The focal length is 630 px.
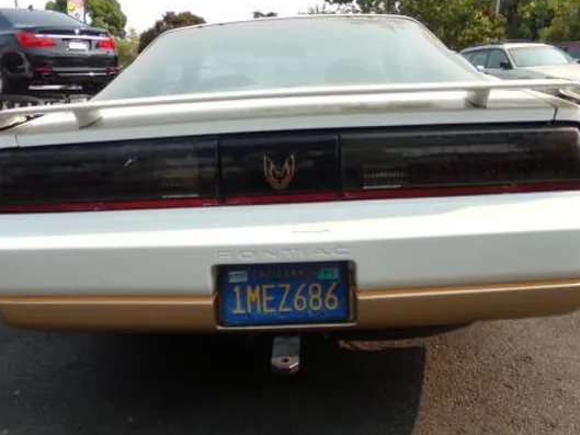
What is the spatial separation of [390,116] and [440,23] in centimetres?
2114

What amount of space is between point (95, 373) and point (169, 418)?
54 centimetres

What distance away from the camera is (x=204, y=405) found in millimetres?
2457

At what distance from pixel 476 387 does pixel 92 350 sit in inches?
69.5

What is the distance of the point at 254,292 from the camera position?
2009 mm

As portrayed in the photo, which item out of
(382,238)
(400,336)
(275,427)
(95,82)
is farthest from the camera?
(95,82)

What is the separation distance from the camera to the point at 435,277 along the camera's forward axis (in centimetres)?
195

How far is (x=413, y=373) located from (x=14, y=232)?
5.53ft

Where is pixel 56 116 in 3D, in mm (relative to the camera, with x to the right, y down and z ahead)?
(-844, -364, 2271)

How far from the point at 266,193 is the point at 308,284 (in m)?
0.32

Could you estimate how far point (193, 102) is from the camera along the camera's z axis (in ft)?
6.56

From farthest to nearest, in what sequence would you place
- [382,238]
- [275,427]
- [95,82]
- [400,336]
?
1. [95,82]
2. [400,336]
3. [275,427]
4. [382,238]

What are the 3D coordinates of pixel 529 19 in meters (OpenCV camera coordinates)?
(14.29, -11.84, 38.28)

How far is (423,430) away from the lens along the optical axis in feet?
7.43

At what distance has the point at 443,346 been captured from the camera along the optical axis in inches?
115

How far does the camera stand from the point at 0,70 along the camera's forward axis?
995 centimetres

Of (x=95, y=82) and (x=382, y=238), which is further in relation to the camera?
(x=95, y=82)

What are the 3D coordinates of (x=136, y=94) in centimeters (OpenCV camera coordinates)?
(-66, -53, 272)

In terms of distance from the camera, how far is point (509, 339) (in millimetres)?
2982

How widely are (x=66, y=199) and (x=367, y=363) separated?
1.47 metres

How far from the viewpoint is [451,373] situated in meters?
2.67

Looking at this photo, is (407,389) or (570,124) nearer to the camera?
(570,124)

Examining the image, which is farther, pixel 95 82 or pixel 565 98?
pixel 95 82
